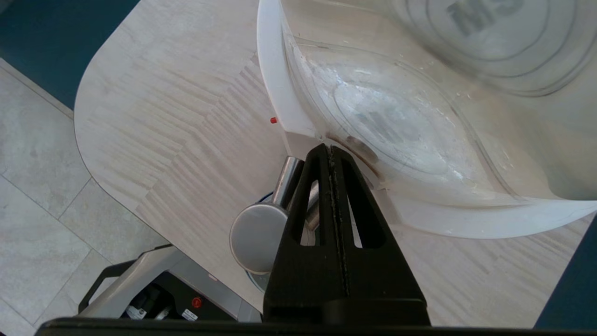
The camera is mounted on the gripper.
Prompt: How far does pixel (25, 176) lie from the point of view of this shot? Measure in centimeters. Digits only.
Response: 122.4

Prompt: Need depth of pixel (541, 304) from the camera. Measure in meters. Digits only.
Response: 0.343

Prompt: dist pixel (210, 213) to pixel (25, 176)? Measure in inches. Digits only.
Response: 52.2

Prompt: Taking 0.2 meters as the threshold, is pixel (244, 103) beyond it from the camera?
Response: Yes

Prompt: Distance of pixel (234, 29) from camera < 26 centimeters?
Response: No

